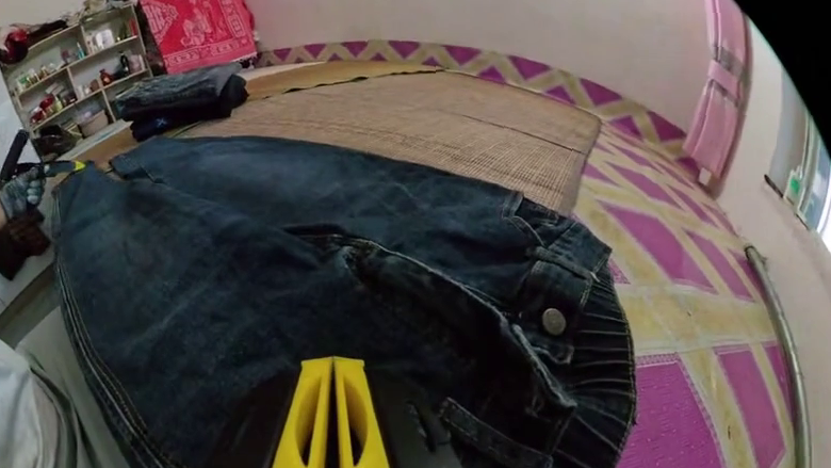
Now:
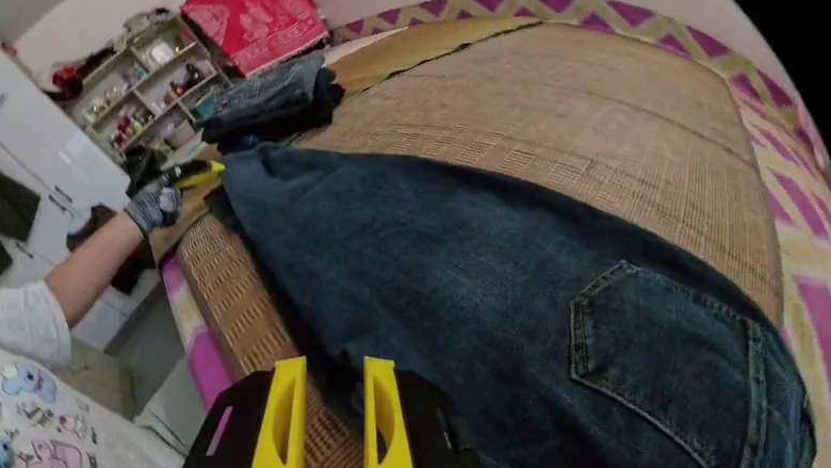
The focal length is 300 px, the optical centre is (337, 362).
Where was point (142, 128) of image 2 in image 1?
[62, 109]
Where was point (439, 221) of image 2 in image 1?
[274, 165]
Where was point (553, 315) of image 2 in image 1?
[331, 198]
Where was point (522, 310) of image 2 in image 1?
[310, 198]
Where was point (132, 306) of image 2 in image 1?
[13, 293]
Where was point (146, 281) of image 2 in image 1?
[30, 268]
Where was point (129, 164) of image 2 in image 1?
[40, 142]
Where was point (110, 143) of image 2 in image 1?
[29, 118]
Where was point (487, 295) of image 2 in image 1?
[289, 194]
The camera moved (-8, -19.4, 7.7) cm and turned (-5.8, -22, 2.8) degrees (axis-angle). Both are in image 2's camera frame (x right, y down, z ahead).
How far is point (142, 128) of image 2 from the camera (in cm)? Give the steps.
Same point in image 1: (62, 109)
Lens distortion: too large to triangulate
Depth by eye ≈ 187.2 cm
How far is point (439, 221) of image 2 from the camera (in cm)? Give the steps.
Same point in image 1: (274, 165)
Lens distortion: too large to triangulate
Depth by eye ≈ 32.4 cm
